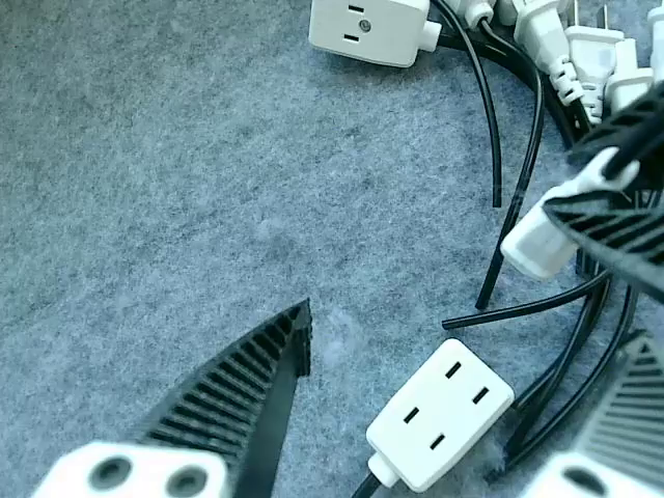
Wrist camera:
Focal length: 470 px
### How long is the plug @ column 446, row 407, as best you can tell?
54 mm

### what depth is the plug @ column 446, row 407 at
161 mm

